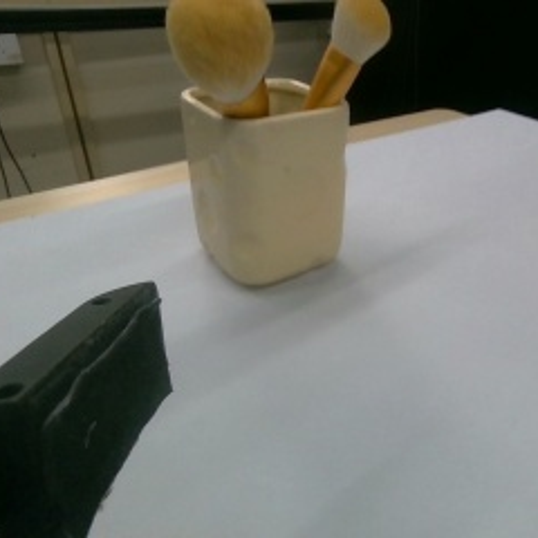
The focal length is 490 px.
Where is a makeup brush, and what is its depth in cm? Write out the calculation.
Pixel: (218, 28)
Edge pixels: (175, 59), (270, 59)
Span in pixels = 270 - 175 = 95 px
True span ~ 4.0 cm
Distance = focal length * true span / span in pixels = 490 * 4.0 / 95 = 20.6 cm
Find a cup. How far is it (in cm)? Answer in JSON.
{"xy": [267, 162], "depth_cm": 26.1}
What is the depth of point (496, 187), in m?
0.465
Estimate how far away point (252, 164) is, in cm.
25.8
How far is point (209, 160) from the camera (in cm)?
27.3
